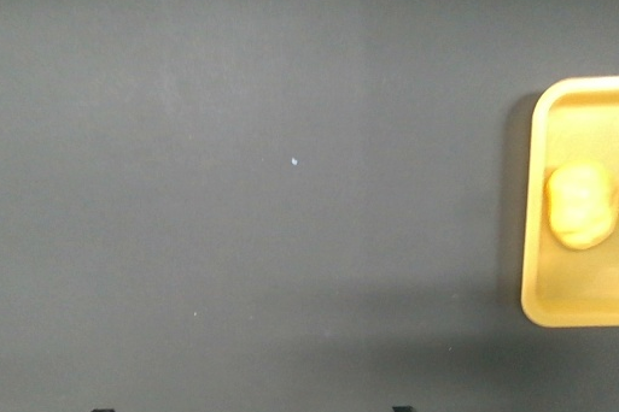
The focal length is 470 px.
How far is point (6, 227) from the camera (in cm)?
55.2
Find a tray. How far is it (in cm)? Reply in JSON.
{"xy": [609, 121], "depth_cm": 50.0}
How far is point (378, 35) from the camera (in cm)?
49.4
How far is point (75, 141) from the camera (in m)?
0.528
